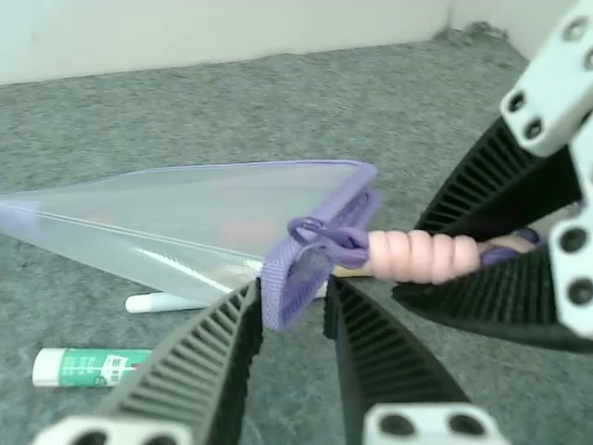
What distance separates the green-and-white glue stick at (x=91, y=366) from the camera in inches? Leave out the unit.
8.6
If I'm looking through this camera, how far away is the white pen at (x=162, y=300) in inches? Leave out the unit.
10.4
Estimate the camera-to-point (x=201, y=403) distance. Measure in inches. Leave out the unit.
2.4
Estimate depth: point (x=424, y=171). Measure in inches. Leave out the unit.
16.4
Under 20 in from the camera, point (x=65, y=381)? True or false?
True.
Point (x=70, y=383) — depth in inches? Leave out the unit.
8.6
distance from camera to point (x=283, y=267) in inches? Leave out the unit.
4.2
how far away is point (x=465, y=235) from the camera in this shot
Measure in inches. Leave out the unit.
5.1
